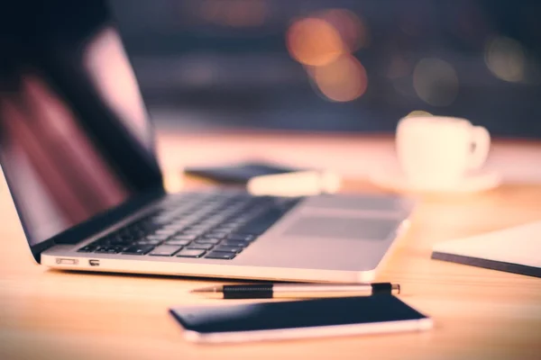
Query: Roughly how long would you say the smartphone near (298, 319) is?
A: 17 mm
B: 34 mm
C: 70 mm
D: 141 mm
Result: D
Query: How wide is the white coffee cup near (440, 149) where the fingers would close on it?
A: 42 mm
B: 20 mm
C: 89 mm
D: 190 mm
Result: C
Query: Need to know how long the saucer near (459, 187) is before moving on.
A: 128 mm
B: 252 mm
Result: A
